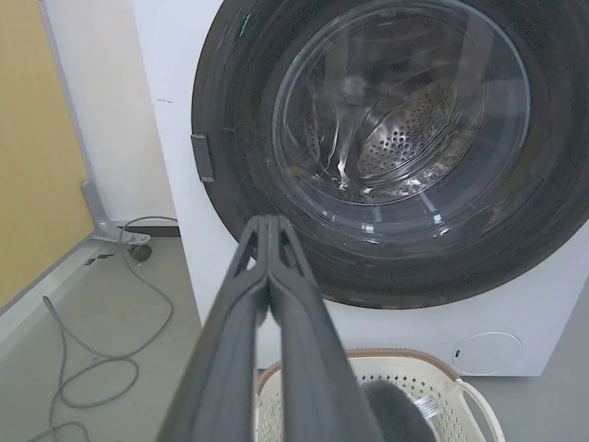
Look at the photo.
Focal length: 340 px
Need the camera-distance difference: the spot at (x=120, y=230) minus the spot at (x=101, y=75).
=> ~200mm.
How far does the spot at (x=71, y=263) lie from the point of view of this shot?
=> ~1006mm.
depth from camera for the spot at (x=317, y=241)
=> ~472mm.
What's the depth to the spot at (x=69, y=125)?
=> ~941mm.
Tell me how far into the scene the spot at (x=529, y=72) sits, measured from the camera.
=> ~366mm.
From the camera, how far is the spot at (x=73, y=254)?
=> ~1014mm.
